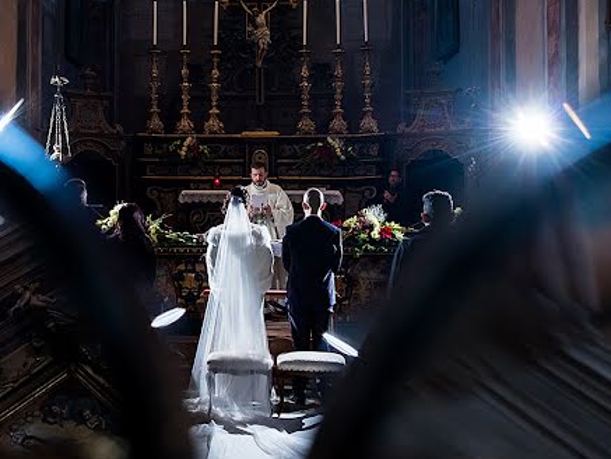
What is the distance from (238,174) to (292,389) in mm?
7070

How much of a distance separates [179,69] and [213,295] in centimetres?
966

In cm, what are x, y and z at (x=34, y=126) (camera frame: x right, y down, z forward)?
(-371, -140, 1064)

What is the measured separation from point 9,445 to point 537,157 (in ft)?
4.42

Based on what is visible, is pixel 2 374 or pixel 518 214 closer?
pixel 518 214

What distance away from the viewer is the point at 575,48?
862 centimetres

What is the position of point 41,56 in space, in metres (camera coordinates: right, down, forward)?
(-3.88, -2.53, 11.38)

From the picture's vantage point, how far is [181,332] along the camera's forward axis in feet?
26.0

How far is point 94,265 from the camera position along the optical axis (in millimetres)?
718

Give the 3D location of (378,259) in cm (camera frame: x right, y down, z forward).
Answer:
(72, 30, 827)

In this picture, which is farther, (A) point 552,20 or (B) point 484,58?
(B) point 484,58

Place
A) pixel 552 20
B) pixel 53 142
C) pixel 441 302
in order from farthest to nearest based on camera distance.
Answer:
pixel 53 142, pixel 552 20, pixel 441 302

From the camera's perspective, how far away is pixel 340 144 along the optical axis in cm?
1285

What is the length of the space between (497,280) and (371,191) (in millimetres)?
12503

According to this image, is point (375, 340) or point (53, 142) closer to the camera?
point (375, 340)

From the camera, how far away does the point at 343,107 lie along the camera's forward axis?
1514cm

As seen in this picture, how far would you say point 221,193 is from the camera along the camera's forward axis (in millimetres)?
12046

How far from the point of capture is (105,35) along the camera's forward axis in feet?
49.0

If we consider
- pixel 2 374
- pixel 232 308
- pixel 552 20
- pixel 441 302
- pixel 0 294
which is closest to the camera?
pixel 441 302

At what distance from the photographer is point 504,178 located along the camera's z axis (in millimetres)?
678

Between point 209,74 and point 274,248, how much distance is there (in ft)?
26.7

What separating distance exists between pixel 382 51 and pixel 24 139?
15.2 m

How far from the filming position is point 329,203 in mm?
11781
